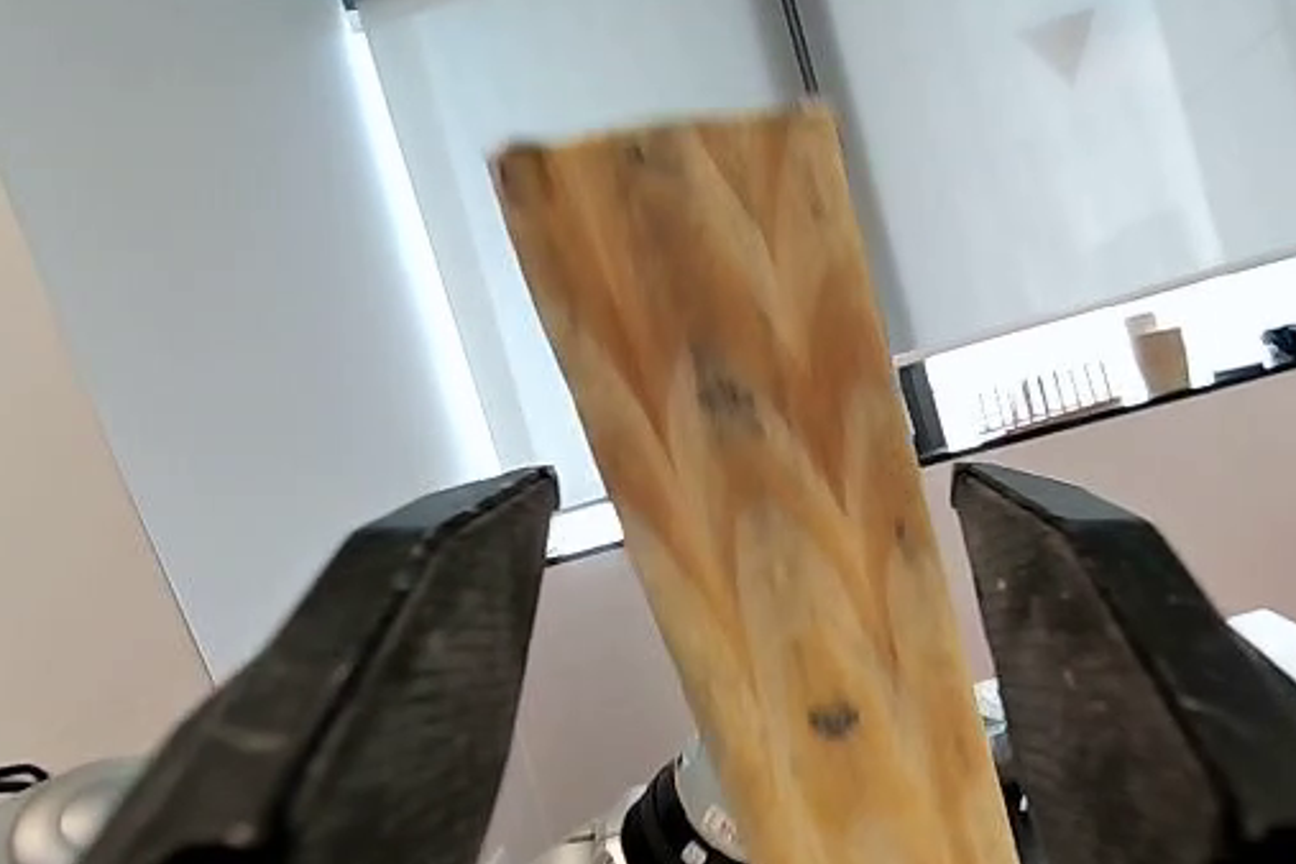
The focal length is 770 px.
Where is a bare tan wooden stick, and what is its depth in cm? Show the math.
Location: (688, 254)
Edges: (659, 627), (937, 557)
Size in the image = √((937 - 659)² + (627 - 557)²) = 287 px
Real size ≈ 3.8 cm
Distance = focal length · real size / size in the image = 770 · 3.8 / 287 = 10.2 cm
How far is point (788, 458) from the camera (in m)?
0.100
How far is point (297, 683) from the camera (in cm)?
6.0
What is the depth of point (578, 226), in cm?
9.5
